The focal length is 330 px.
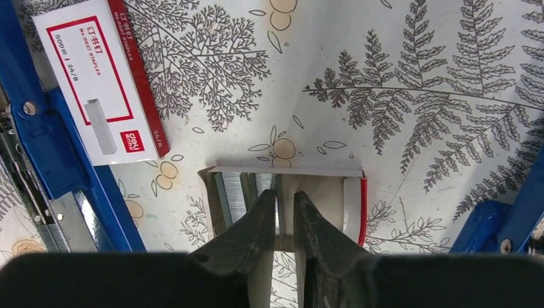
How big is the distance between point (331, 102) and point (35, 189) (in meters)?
0.137

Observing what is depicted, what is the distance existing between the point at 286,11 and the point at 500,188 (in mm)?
108

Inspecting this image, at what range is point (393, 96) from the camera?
0.125 metres

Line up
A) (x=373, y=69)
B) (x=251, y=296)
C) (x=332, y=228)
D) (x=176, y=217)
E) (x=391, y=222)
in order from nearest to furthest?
(x=251, y=296), (x=332, y=228), (x=373, y=69), (x=391, y=222), (x=176, y=217)

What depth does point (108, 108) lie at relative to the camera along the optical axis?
148mm

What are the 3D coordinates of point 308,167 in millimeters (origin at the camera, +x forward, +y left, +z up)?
(145, -16, -6)

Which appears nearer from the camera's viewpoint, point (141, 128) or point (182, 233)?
point (141, 128)

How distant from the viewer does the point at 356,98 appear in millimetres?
129

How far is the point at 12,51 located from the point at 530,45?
7.84 inches

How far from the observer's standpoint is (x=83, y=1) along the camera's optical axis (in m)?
0.131

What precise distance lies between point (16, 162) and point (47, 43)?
0.054 metres

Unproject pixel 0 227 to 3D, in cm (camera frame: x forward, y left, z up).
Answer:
(21.8, 17.5, -4.7)

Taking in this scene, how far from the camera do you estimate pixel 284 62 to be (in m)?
0.131

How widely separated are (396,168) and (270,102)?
0.194 feet

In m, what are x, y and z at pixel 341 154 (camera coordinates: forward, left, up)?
(0.139, -0.029, 0.000)

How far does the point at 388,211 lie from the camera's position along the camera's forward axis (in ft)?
0.467

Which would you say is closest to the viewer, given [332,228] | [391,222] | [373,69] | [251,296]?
[251,296]

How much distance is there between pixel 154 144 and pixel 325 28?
0.088m

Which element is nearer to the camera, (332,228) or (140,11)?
(332,228)

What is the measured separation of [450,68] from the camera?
0.116m

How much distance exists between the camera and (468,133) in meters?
0.122

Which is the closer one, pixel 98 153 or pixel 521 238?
pixel 521 238

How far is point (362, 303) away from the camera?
1.39 inches
